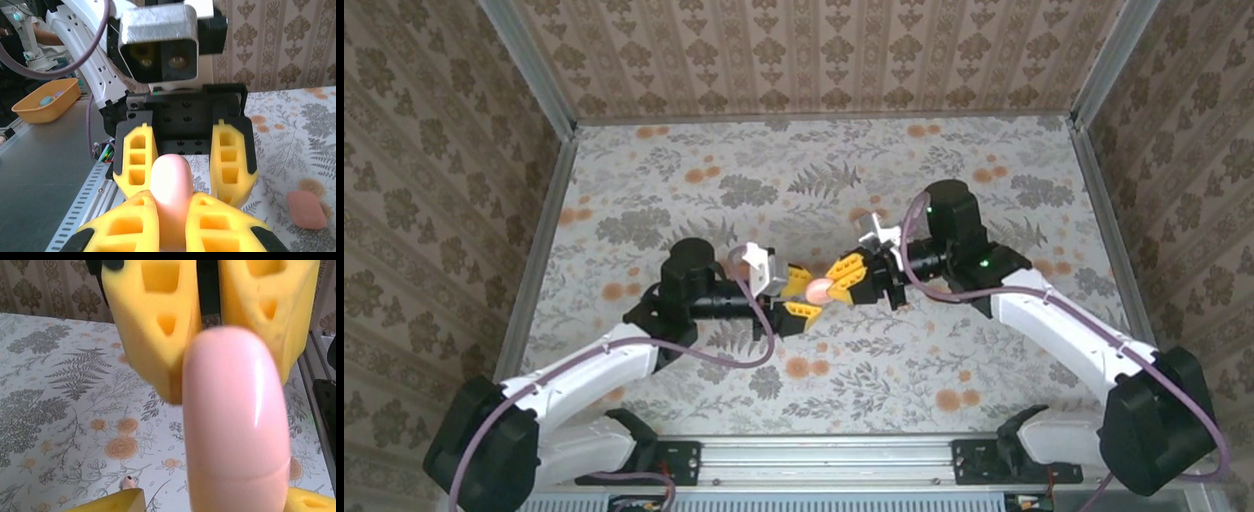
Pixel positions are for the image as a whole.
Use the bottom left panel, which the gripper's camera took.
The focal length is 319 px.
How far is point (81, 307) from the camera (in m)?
0.737
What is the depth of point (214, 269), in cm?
14.0
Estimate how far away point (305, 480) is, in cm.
37.0
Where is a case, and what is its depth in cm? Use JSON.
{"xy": [236, 435], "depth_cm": 6.3}
